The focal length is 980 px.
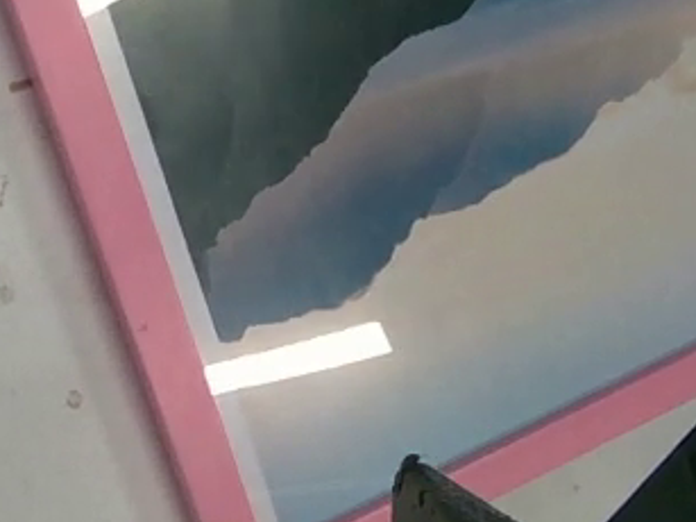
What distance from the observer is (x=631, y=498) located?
621 mm

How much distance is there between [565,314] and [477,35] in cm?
13.1

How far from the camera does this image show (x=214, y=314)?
37.2 centimetres

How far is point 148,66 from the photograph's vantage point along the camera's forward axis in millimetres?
349

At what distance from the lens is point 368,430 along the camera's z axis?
1.370 feet

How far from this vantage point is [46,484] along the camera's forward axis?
0.33 metres

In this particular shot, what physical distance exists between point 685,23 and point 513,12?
0.298ft

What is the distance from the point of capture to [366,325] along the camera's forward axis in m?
0.41

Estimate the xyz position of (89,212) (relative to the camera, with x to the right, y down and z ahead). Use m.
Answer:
(-0.090, -0.017, 0.334)

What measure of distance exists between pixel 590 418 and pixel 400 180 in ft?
0.51

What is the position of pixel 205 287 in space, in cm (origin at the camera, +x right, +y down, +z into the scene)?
(-5.4, 1.0, 36.8)

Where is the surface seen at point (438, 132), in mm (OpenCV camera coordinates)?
(35, -51, 418)

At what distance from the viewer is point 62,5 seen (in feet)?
1.07

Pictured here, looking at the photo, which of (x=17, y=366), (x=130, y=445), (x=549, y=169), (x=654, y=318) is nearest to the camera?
(x=17, y=366)

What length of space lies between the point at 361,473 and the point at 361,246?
3.79 inches

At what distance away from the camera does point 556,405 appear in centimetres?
46.8

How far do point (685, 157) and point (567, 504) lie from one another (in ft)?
0.67

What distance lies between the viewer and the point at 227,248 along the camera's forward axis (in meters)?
0.37

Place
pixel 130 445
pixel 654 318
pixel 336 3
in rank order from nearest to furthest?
pixel 130 445
pixel 336 3
pixel 654 318

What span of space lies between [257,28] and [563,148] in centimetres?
15.1

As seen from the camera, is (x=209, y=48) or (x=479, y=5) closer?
(x=209, y=48)

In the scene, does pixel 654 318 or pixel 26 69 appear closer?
pixel 26 69

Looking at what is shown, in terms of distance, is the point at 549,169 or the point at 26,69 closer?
the point at 26,69
